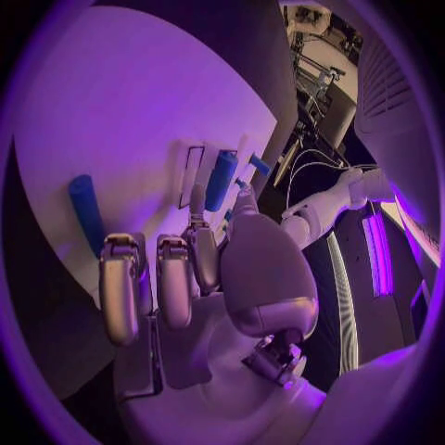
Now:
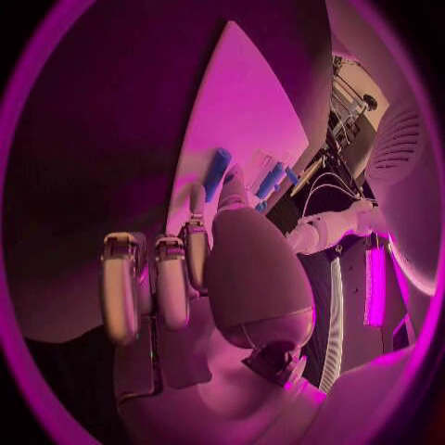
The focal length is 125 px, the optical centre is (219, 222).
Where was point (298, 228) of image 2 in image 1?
[285, 223]
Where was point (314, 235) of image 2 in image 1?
[304, 227]
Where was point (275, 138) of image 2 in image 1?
[208, 116]
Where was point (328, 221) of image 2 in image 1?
[317, 205]
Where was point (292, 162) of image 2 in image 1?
[259, 148]
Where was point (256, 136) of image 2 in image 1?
[155, 124]
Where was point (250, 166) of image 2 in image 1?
[174, 172]
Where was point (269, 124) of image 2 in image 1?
[177, 95]
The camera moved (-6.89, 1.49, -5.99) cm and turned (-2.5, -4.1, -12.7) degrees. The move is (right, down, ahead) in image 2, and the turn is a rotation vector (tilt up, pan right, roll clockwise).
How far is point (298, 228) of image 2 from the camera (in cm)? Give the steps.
Match in image 1: (285, 223)
Lens distortion: too large to triangulate
Depth ≈ 38.1 cm
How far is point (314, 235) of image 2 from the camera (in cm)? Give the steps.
Match in image 1: (304, 227)
Lens distortion: too large to triangulate
Depth ≈ 35.0 cm
